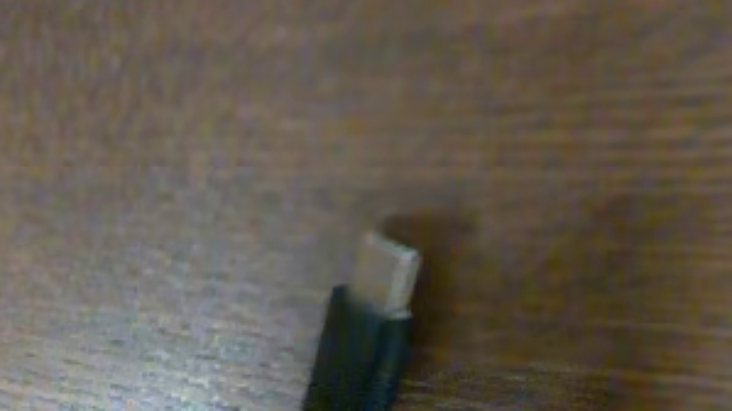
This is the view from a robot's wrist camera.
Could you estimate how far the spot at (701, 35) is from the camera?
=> 0.075 metres
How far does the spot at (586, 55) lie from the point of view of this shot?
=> 0.079 metres
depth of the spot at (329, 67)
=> 0.091 metres
